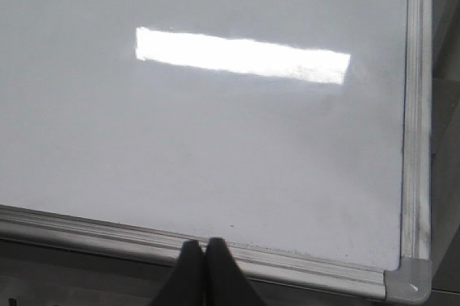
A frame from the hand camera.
L/R offset to the whiteboard at (105, 138): 7 cm to the left
up-down alignment to the corner cap at (407, 283), tool frame: 10 cm down
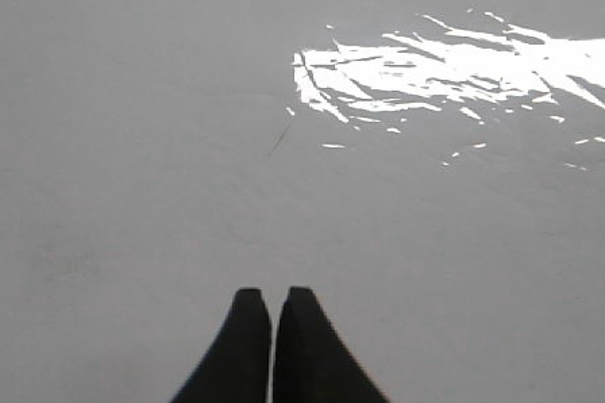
L/R offset to the bare whiteboard at (112, 53): 7 cm to the left
